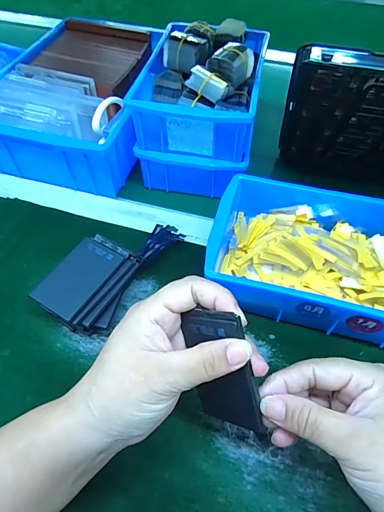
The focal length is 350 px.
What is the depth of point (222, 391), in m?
0.221
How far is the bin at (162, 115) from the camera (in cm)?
41.7
